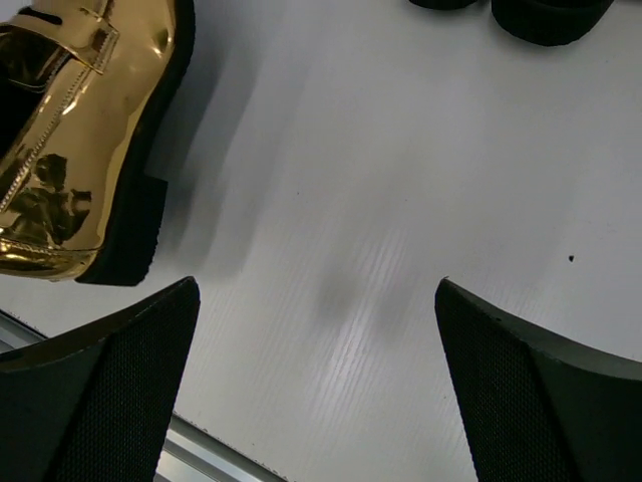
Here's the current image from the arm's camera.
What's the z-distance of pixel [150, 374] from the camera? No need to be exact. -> 109 mm
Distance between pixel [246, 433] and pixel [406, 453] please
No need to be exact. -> 126 mm
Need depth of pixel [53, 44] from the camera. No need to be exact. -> 220 mm
